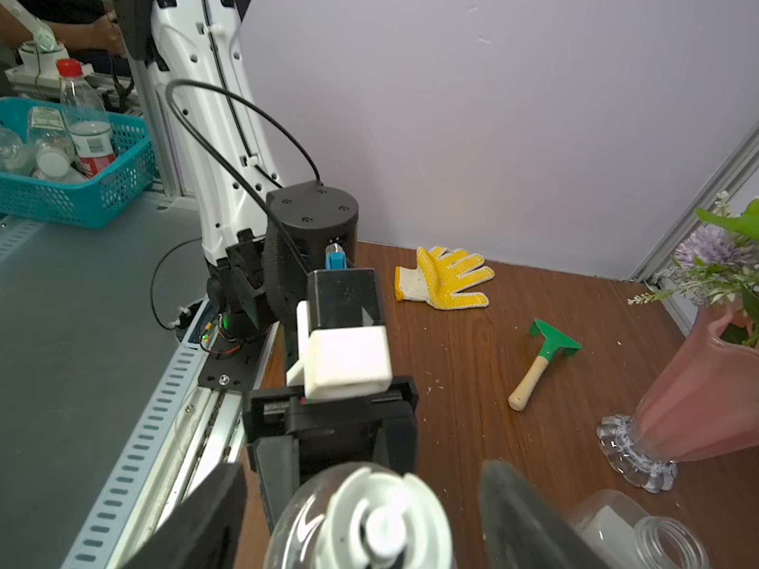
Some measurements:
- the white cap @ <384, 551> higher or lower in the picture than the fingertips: lower
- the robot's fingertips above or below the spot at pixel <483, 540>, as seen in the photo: above
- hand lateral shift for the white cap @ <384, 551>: 8 mm to the right
